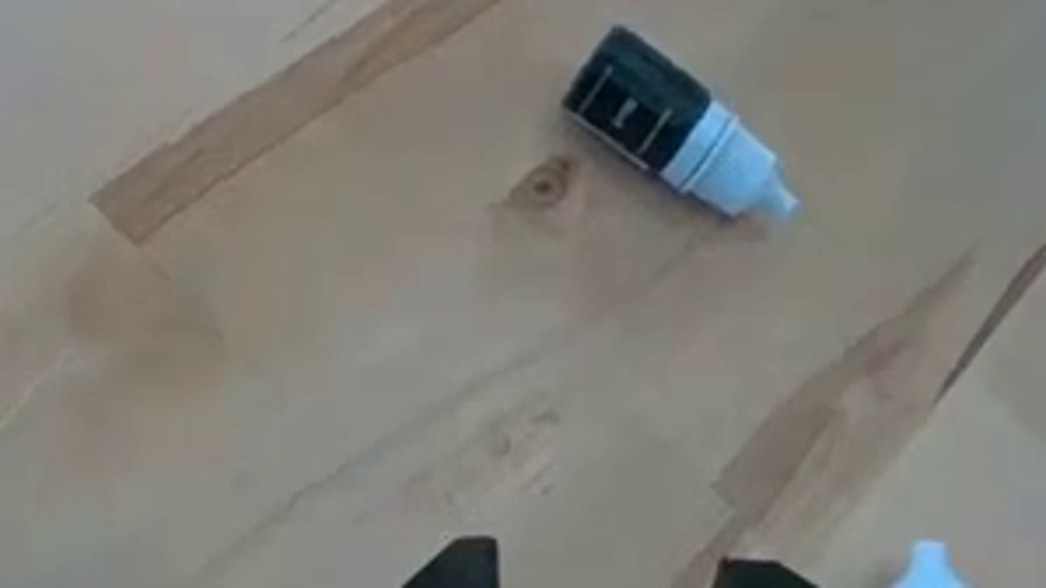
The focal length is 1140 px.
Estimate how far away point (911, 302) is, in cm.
23.5
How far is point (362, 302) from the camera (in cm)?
19.8
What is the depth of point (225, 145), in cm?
20.1
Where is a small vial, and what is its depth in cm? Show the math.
Pixel: (638, 103)
Endpoints: (589, 62), (786, 219)
Apparent size = √((786 − 589)² + (219 − 62)²) = 252 px
True size ≈ 5.1 cm
Distance from the camera = focal length × true size / apparent size = 1140 × 5.1 / 252 = 23.1 cm
